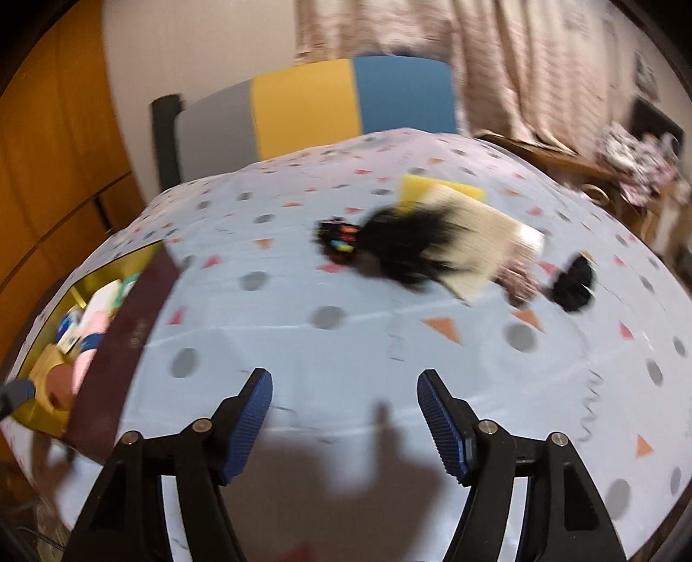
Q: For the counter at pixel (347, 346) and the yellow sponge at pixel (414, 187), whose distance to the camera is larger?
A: The yellow sponge, by depth.
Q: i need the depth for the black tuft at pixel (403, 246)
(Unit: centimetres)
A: Close to 23.1 centimetres.
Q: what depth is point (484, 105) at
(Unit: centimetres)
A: About 78.2 centimetres.
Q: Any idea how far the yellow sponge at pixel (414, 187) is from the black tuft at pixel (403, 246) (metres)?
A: Around 0.101 metres.
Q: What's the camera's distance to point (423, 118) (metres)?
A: Estimated at 0.769 metres.
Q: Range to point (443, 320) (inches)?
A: Somewhere near 8.4 inches.
